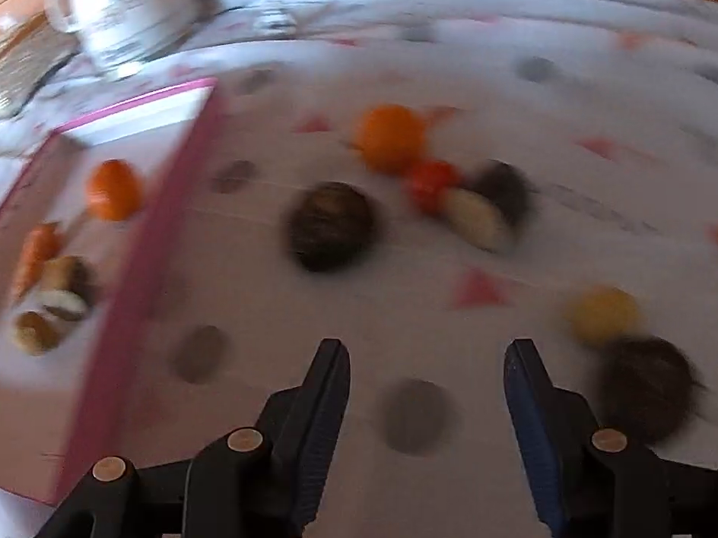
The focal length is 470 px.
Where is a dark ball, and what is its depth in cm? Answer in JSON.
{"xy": [331, 236], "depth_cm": 20.9}
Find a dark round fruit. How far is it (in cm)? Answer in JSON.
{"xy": [649, 384], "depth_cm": 14.7}
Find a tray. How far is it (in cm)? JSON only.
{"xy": [132, 274], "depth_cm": 19.9}
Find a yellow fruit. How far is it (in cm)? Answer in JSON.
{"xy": [605, 314], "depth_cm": 17.4}
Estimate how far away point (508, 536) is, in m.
0.14
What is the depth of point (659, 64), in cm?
29.6
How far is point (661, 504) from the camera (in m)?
0.06
